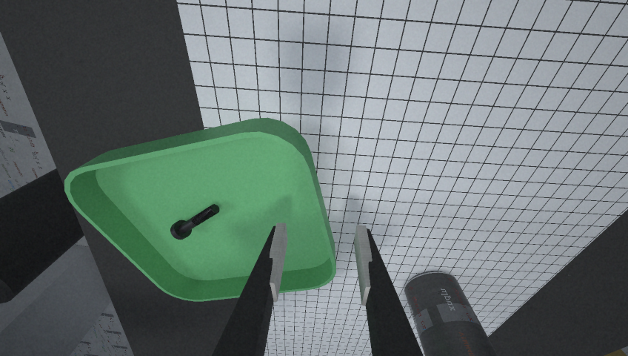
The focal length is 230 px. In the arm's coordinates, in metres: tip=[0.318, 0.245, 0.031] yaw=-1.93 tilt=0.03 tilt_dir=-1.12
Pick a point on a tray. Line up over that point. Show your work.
Tray: pixel (198, 182)
Spot straight below the gripper: (320, 213)
Offset right in the picture: about -0.092 m
Offset up in the picture: about 0.012 m
Picture right, in the arm's axes = (cos(yaw), sin(yaw)) = (cos(-1.93), sin(-1.93)) = (-0.352, -0.936)
Picture up, in the arm's axes = (-sin(yaw), cos(yaw)) = (0.936, -0.352)
Move = offset right * picture right + offset up * picture up = -0.092 * (-0.352, -0.936) + 0.012 * (0.936, -0.352) = (0.044, 0.082) m
New position = tip + move = (0.318, 0.245) + (0.044, 0.082) = (0.362, 0.327) m
Distance to move = sqrt(0.044^2 + 0.082^2) = 0.093 m
Lined up before moving (within 0.02 m)? 0.093 >= 0.02, so no
